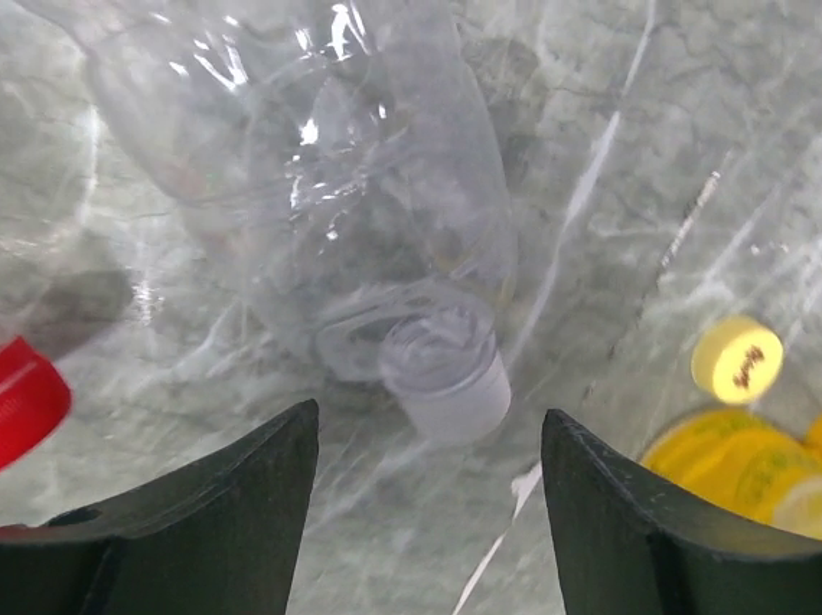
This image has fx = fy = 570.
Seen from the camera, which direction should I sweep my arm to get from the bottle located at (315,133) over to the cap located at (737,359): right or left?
Right
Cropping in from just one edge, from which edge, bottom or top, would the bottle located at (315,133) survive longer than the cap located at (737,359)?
Bottom
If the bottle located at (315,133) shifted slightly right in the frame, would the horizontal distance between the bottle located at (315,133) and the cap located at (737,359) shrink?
Yes
